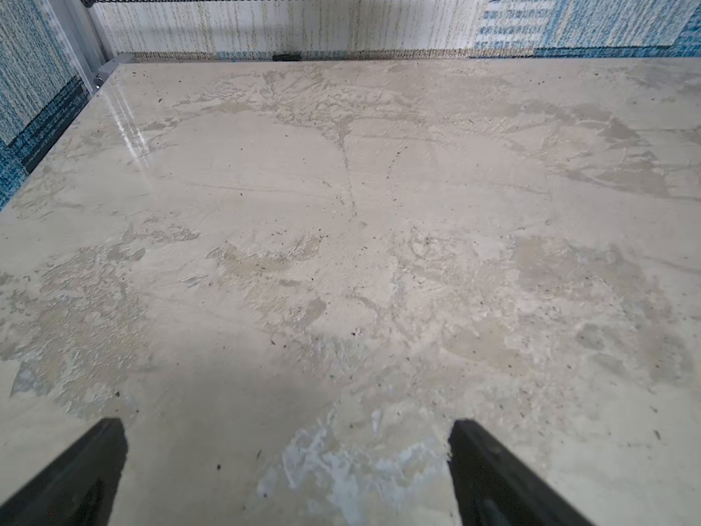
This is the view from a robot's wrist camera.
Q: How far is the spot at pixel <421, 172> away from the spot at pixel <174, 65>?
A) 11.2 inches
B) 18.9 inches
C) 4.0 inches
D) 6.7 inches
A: A)
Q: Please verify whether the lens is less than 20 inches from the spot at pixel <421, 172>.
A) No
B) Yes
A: B)
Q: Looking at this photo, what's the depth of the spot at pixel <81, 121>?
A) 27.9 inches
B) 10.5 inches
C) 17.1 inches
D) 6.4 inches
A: B)
